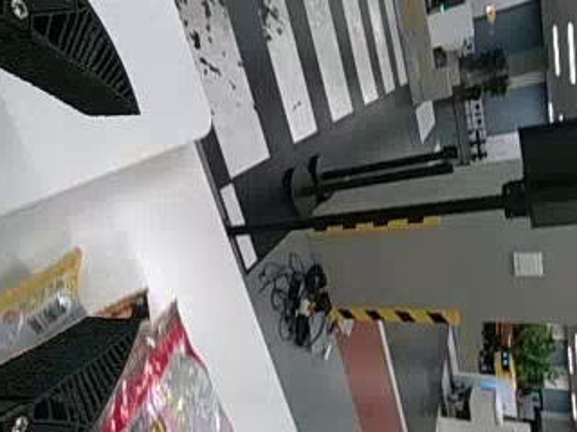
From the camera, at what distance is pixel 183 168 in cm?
56.9

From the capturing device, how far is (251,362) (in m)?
0.663

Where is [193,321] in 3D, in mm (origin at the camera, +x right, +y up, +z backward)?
(-135, -150, -555)

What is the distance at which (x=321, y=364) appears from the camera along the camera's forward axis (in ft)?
8.109

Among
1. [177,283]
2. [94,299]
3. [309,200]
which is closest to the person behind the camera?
[94,299]

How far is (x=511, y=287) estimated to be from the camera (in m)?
2.034

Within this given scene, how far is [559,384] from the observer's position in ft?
41.324

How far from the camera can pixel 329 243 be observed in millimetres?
2422

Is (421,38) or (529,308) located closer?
(529,308)

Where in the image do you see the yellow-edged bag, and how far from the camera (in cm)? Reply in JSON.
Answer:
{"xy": [38, 310], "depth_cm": 33.9}

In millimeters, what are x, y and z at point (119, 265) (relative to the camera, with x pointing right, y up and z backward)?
(-200, -59, -458)

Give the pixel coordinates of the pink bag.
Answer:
(172,391)

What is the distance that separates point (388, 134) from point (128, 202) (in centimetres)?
437.0

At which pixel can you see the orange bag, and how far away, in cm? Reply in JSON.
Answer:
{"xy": [127, 306], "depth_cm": 45.1}

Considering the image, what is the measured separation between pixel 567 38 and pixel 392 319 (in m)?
9.521

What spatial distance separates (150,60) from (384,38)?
4923 mm

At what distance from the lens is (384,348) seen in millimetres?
3288

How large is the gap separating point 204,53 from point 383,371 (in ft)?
9.453

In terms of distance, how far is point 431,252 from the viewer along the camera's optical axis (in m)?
2.155

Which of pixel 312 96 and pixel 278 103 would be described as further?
pixel 312 96
